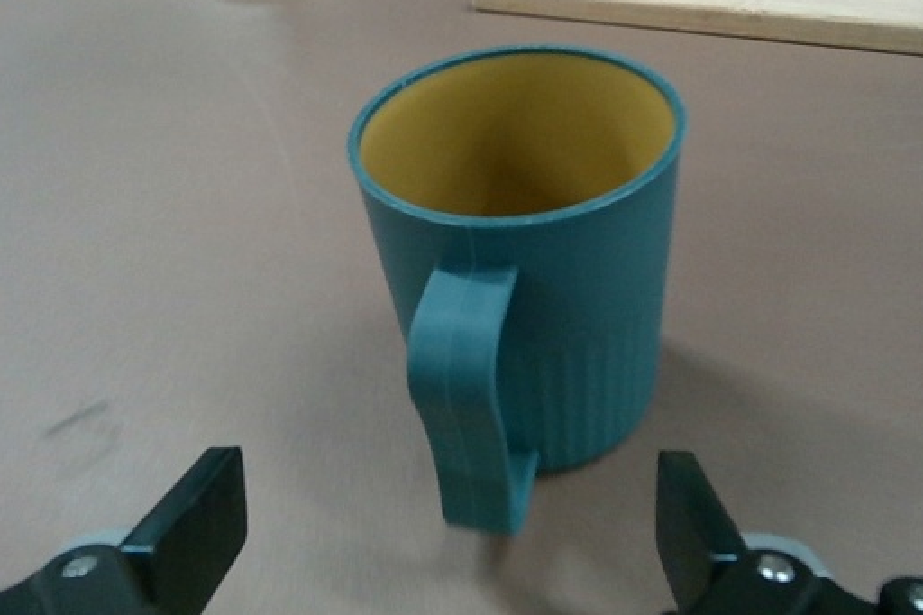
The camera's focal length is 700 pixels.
(1) What's the end-to-end length of the cup near (514,168)? Reply in plain English.
Solution: The actual length of the cup near (514,168) is close to 4.7 in.
(2) Is the cup near (514,168) small enough across to fit a 6 in opening? Write 1 for yes and 0 for no.
Solution: 1
